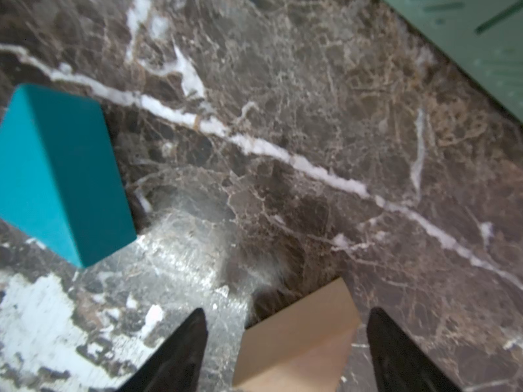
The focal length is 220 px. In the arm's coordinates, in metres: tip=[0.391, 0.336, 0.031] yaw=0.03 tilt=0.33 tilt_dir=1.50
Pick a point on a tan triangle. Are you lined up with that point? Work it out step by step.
Tan triangle: at (297, 346)
Where the gripper would land: (287, 303)
Error right in the picture ~ 0.004 m
Error up in the picture ~ -0.006 m
Picture right, in the arm's axes = (cos(yaw), sin(yaw)) = (cos(0.03), sin(0.03)) = (1.000, 0.030)
Picture up, in the arm's axes = (-sin(yaw), cos(yaw)) = (-0.030, 1.000)
Move = error right * picture right + error up * picture up = 0.004 * (1.000, 0.030) + (-0.006) * (-0.030, 1.000) = (0.004, -0.006) m
Goal = tip + move = (0.391, 0.336) + (0.004, -0.006) = (0.395, 0.330) m
Length of the move = sqrt(0.004**2 + (-0.006)**2) = 0.007 m
Lined up (within 0.02 m)? 0.007 < 0.02, so yes
